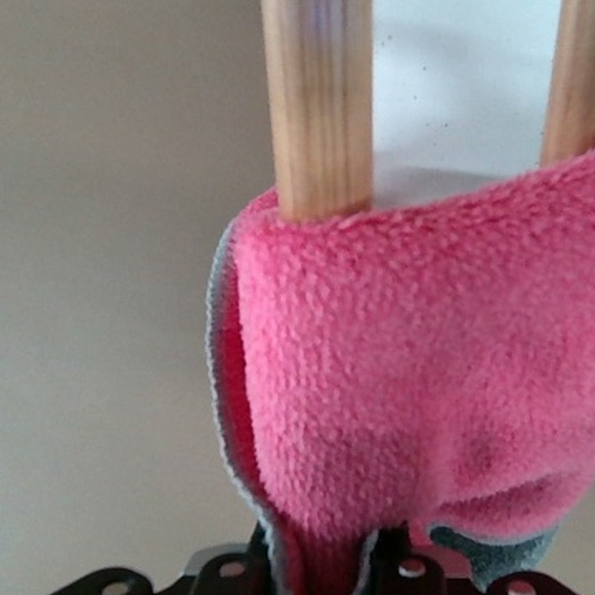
jaw tip to the magenta-pink cloth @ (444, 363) distance ... 8.0 cm.
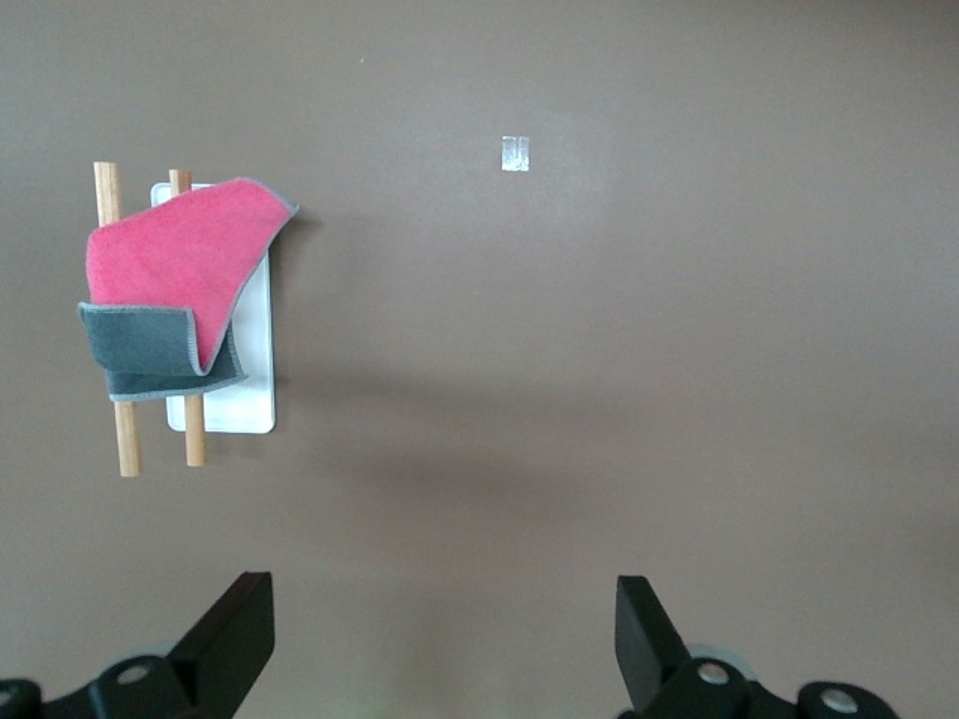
jaw tip to the magenta-pink cloth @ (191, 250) distance ... 39.2 cm.
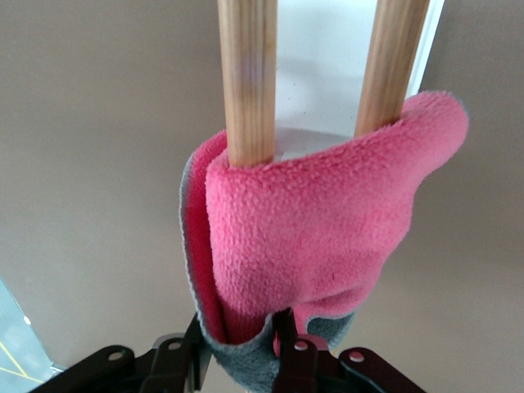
jaw tip to the magenta-pink cloth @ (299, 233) distance ... 8.2 cm.
